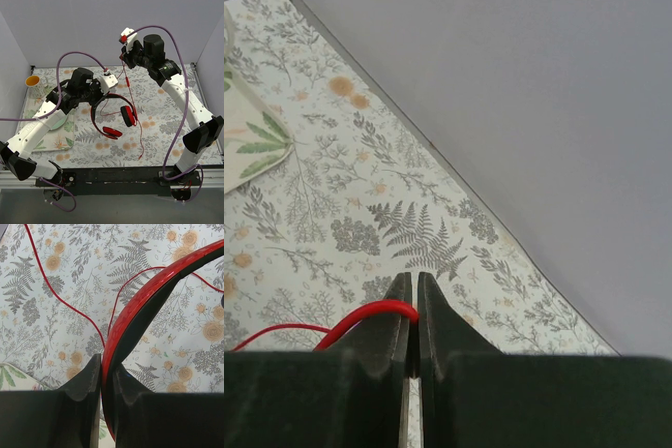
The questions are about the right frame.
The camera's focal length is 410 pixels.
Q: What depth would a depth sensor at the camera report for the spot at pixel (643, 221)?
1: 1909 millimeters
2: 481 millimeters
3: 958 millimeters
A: 2
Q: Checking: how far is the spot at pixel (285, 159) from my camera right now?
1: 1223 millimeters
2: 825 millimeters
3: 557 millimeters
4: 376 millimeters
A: 3
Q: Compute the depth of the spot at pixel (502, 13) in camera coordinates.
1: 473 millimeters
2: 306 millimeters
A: 1
